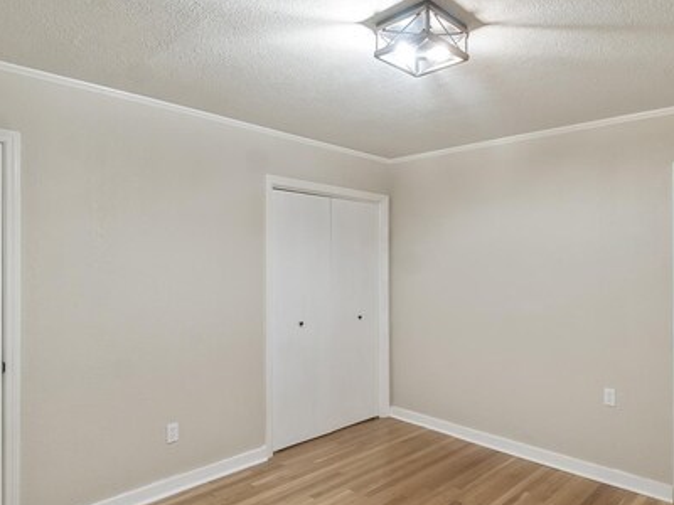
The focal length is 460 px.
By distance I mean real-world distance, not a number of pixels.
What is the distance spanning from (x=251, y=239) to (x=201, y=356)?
2.93 ft

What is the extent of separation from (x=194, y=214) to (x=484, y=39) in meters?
2.12

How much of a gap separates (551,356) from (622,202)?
121 cm

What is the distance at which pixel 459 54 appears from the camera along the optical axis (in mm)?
1953

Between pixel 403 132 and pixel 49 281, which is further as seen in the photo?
pixel 403 132

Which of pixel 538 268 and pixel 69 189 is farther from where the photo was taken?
pixel 538 268

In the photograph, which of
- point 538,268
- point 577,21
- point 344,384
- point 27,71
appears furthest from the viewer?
point 344,384

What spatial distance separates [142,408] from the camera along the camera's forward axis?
9.75ft

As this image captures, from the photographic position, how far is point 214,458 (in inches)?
129

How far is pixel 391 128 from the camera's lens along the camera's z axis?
3.48 m

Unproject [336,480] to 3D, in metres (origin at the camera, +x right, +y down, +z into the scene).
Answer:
(0.01, 1.58, 3.13)

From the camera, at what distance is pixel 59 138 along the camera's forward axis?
2764mm

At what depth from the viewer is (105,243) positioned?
289 centimetres

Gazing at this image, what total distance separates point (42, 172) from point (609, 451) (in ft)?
12.7

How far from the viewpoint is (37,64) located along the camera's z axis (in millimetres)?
2608

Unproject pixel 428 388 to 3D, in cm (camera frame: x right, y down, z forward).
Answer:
(87, 126, 412)

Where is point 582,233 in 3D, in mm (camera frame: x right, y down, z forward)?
(1772, -139, 3124)

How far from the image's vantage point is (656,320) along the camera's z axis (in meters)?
2.73

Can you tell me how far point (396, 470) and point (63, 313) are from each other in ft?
7.72

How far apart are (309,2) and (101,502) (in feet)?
9.45

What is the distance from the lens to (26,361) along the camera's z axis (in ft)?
8.54

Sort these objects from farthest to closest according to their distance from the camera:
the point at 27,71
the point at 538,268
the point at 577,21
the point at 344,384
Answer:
the point at 344,384 > the point at 538,268 > the point at 27,71 > the point at 577,21

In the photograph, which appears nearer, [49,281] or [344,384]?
[49,281]
